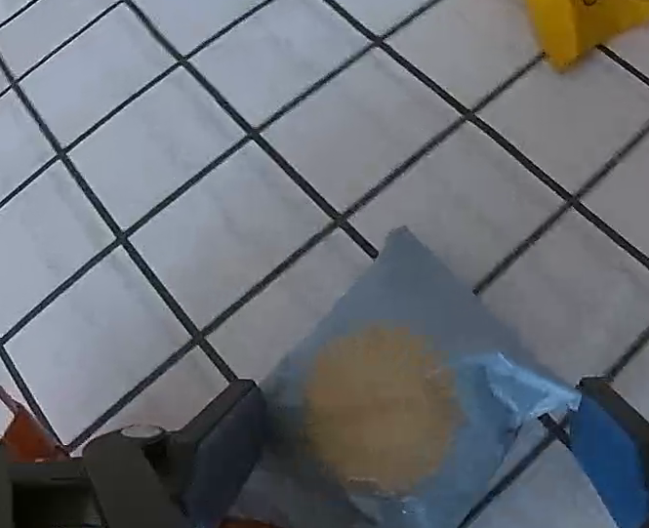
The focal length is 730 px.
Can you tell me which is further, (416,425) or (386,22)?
(386,22)

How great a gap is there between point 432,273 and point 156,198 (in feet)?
0.272

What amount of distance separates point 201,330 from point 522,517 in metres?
0.091

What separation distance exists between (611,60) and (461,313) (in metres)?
0.101

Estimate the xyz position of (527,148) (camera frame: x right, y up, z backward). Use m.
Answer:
(0.055, 0.031, -0.193)

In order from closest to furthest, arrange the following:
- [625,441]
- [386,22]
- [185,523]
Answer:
[185,523] → [625,441] → [386,22]

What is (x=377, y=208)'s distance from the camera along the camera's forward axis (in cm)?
19.2

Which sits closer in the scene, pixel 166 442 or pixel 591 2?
pixel 166 442

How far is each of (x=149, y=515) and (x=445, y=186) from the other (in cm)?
13.1

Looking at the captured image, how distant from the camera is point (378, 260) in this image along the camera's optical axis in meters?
0.177

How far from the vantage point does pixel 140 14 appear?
234 mm

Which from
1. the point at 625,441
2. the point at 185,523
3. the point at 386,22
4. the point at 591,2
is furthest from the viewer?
the point at 386,22

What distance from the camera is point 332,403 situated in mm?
154

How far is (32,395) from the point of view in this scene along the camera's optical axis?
0.185 m

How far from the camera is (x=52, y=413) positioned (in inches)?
7.18

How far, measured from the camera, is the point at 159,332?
7.37 inches

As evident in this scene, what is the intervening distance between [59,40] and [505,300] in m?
0.173

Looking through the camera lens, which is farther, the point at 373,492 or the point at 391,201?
the point at 391,201

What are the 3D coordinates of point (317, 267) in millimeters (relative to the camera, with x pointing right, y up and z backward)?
(-2, -1, -188)

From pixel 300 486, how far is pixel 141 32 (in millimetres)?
157

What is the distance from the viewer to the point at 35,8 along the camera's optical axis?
0.245m

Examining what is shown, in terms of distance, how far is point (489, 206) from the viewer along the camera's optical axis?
0.616ft

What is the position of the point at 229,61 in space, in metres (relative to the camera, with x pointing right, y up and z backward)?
(-0.030, 0.062, -0.220)
